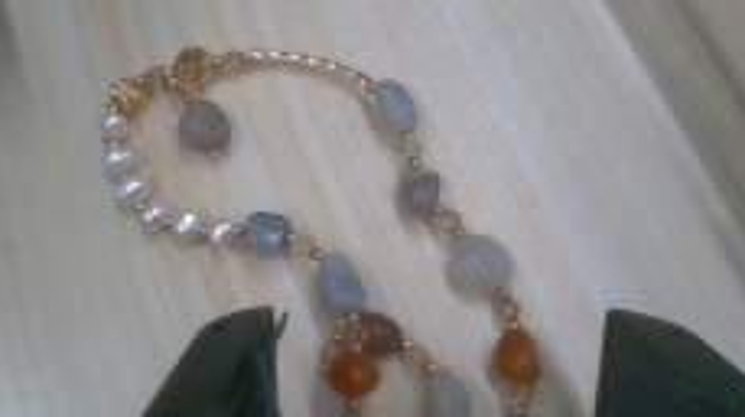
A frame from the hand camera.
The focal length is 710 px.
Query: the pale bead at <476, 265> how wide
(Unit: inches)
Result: 0.4 in
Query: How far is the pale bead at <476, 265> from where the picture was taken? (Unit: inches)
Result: 5.0 in
